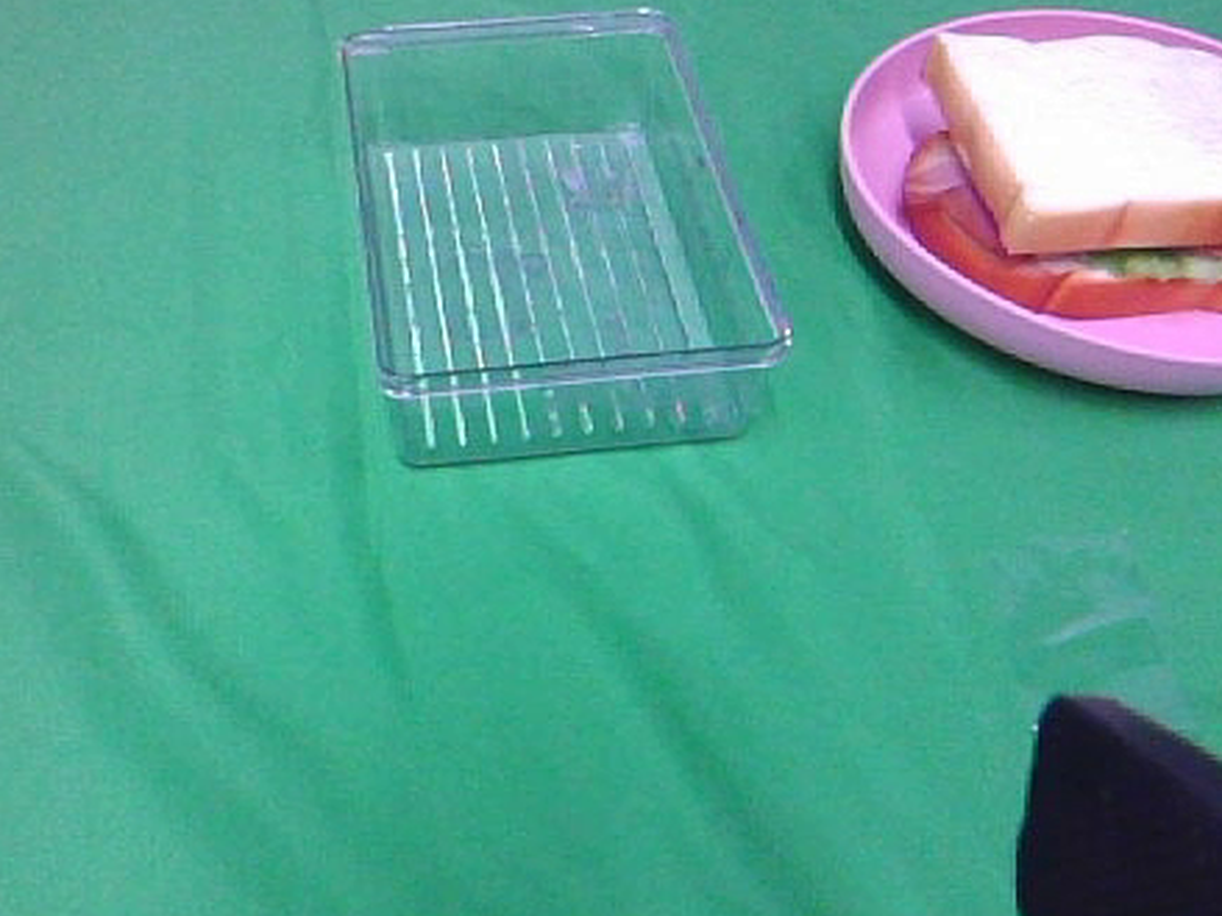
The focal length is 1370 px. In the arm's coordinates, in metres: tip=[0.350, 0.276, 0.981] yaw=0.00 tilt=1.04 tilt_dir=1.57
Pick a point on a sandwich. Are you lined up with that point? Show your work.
Sandwich: at (1103, 174)
Where the gripper would land if lowered vertically: below the image
Error right in the image: about 0.224 m
Error up in the image: about 0.323 m
Image right, in the arm's axes = (cos(yaw), sin(yaw)) = (cos(0.00), sin(0.00)) = (1.000, 0.000)
Image up, in the arm's axes = (-sin(yaw), cos(yaw)) = (0.000, 1.000)
Move = error right * image right + error up * image up = 0.224 * (1.000, 0.000) + 0.323 * (0.000, 1.000) = (0.224, 0.323) m
Goal = tip + move = (0.350, 0.276) + (0.224, 0.323) = (0.574, 0.599) m
Distance to move = sqrt(0.224^2 + 0.323^2) = 0.393 m
Lined up (within 0.02 m)? 0.393 >= 0.02, so no
